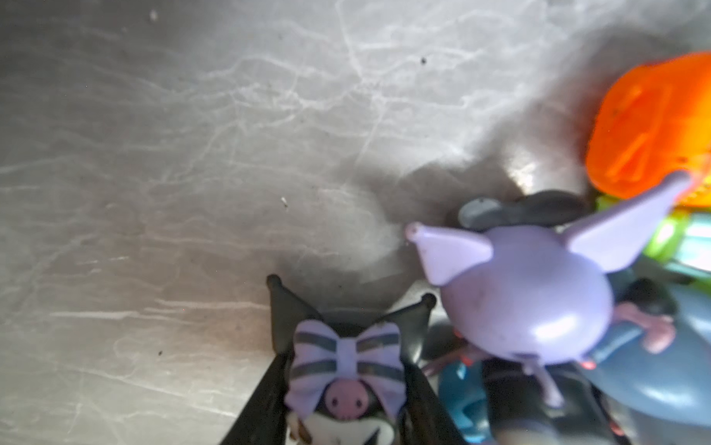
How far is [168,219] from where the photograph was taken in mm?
79

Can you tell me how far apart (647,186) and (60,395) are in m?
0.21

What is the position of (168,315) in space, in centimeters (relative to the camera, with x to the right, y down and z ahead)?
(-6.8, 3.2, 9.2)

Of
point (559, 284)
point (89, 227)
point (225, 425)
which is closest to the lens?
point (559, 284)

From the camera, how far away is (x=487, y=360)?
0.07 meters

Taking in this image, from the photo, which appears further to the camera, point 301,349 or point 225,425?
point 225,425

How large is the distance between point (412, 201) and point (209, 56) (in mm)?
66

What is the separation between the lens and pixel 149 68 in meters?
0.06

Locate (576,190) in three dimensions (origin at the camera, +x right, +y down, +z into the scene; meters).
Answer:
(0.066, -0.009, 0.082)

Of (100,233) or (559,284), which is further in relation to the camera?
(100,233)

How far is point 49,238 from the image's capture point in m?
0.08

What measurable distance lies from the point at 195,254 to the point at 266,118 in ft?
0.16

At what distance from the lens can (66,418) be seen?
110mm

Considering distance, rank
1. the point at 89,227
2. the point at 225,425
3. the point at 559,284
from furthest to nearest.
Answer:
the point at 225,425 > the point at 89,227 > the point at 559,284

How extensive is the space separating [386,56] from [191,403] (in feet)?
0.47

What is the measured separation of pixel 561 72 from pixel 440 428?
0.292 feet

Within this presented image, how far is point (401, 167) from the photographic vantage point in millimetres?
76

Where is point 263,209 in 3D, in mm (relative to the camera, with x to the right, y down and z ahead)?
(-29, -4, 79)

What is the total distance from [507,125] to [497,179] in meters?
0.01

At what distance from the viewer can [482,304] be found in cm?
6.2

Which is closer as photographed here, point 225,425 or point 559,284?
point 559,284

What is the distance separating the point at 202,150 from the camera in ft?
0.24

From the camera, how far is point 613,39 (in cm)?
6.8
